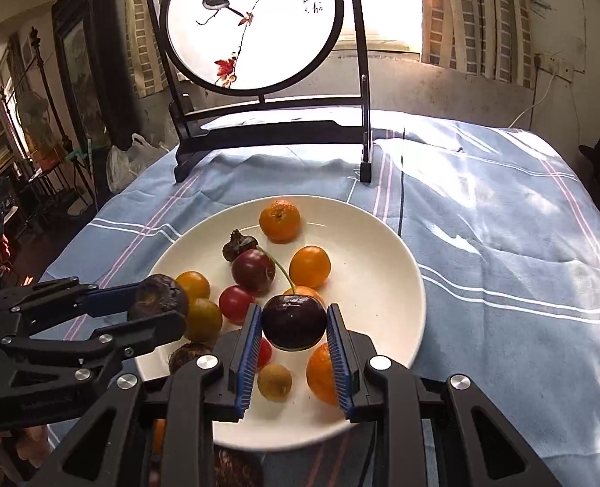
| distance the surface at (286, 406) to the surface at (102, 197) | 1.857 m |
| depth difference (the surface at (102, 197) farther than the surface at (286, 167)) | 0.986 m |
| the surface at (444, 365) depth (from camera) | 0.168 m |
| the surface at (290, 129)/the surface at (286, 406) farther from lens | the surface at (290, 129) |
| the surface at (454, 365) vs the surface at (399, 213) closest | the surface at (454, 365) |
| distance the surface at (399, 213) to the surface at (444, 365) | 0.195 m |
